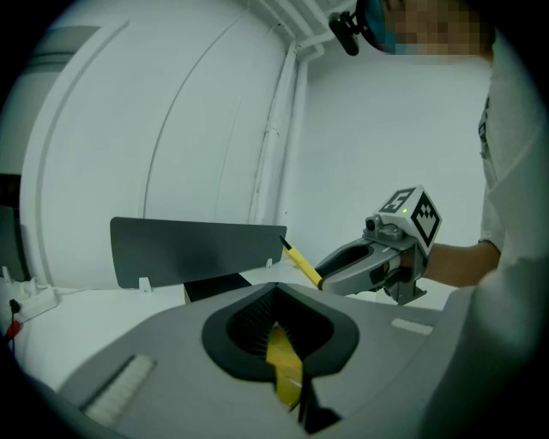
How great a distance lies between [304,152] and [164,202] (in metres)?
0.939

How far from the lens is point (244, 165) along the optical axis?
0.652m

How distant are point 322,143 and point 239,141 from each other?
0.624 m

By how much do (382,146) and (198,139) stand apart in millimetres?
1070

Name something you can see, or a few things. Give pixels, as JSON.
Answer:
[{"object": "knife", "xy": [303, 261]}]

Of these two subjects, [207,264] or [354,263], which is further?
[207,264]

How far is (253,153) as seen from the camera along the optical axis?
682 mm

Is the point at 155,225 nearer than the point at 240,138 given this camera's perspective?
Yes

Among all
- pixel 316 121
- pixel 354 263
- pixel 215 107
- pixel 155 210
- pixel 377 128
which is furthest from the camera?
pixel 316 121

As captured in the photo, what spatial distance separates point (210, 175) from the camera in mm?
535

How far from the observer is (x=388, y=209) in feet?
0.509

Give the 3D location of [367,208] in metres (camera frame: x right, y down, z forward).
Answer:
(0.577, -0.065, 0.707)

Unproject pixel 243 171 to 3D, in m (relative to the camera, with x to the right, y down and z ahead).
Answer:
(-0.169, -0.257, 0.655)

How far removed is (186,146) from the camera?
1.413ft

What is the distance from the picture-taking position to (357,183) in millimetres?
744

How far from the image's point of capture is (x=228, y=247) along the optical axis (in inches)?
20.64

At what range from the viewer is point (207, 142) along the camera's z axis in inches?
19.29

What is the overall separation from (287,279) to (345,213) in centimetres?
53.9
